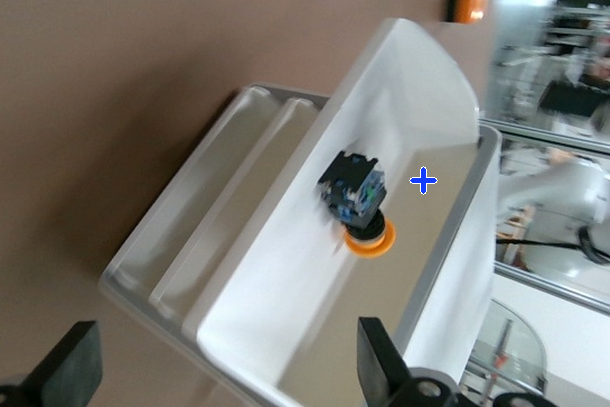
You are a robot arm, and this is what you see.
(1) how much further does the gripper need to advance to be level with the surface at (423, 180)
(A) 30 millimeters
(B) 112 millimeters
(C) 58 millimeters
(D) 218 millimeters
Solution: D
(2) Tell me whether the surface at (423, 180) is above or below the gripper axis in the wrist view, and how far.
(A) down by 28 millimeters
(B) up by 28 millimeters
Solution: B
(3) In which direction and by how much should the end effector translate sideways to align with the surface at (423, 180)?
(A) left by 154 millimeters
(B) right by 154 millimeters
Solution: B
